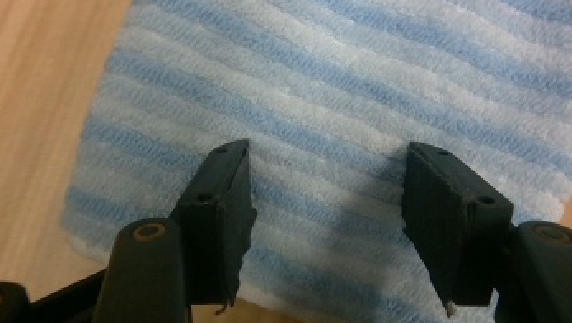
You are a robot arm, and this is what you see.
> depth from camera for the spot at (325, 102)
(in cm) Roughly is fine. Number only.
10
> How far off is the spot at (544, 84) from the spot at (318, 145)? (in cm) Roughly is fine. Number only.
7
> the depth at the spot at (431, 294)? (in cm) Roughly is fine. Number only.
10
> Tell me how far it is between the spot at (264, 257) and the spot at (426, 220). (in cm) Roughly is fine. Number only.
4
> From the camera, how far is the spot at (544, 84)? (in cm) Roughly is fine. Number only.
10
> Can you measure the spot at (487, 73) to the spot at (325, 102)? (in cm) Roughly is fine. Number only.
5
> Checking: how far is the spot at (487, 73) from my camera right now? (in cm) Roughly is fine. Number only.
10
